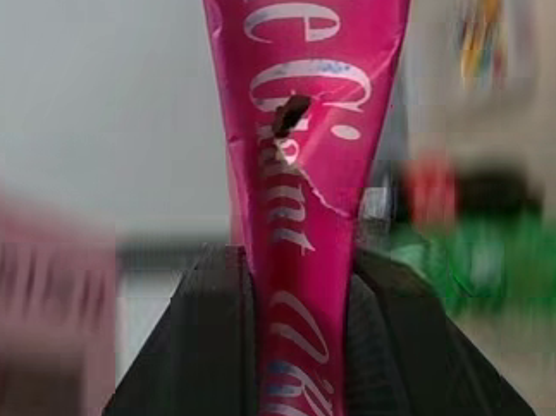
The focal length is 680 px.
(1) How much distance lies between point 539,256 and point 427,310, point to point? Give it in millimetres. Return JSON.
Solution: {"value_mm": 348}
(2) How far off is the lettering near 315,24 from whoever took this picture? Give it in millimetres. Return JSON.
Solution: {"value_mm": 86}
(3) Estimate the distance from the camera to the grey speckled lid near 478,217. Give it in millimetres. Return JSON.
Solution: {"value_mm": null}
